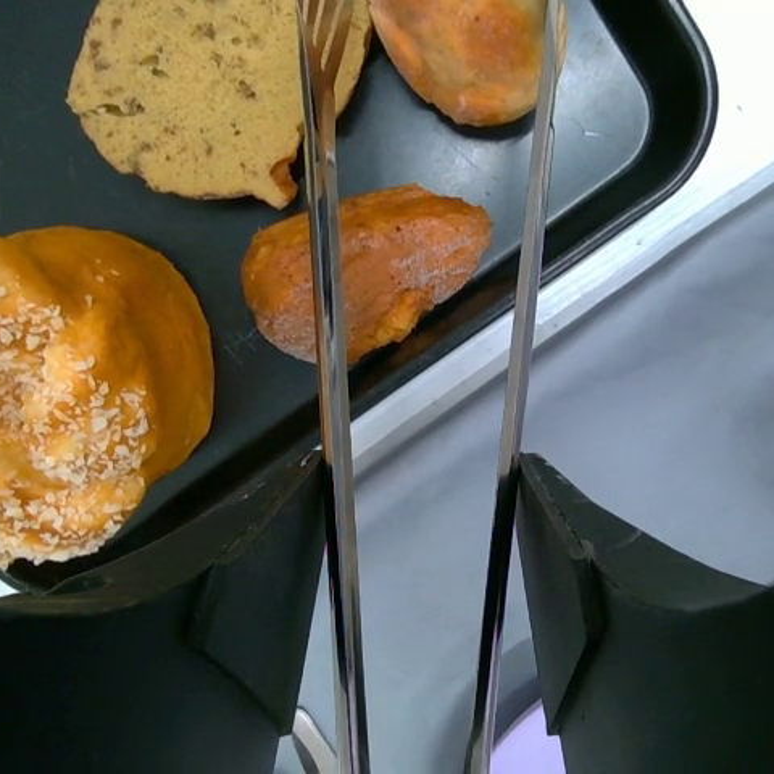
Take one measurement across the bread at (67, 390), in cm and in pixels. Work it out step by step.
Real size ≈ 11.3 cm
Edge pixels: (67, 228), (67, 557)
Apparent size = 557 − 228 = 329 px
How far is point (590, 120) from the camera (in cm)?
23.6
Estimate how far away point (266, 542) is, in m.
0.10
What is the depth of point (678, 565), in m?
0.08
